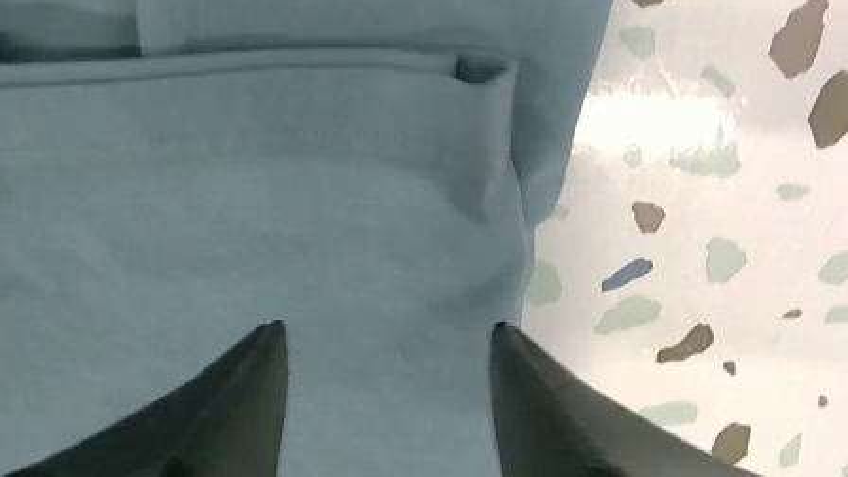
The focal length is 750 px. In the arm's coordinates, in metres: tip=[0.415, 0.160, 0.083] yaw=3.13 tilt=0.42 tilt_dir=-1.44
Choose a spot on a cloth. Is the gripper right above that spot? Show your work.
Cloth: at (158, 67)
Where the gripper would land: (402, 221)
Offset right in the picture ≈ -0.059 m
Offset up in the picture ≈ 0.041 m
Picture right, in the arm's axes = (cos(yaw), sin(yaw)) = (cos(3.13), sin(3.13)) = (-1.000, 0.012)
Picture up, in the arm's axes = (-sin(yaw), cos(yaw)) = (-0.012, -1.000)
Move = offset right × picture right + offset up × picture up = -0.059 × (-1.000, 0.012) + 0.041 × (-0.012, -1.000) = (0.059, -0.042) m
Target = tip + move = (0.415, 0.160) + (0.059, -0.042) = (0.474, 0.118) m
Length of the move = √(0.059² + (-0.042)²) = 0.072 m
Lined up (within 0.02 m)? 0.072 ≥ 0.02, so no
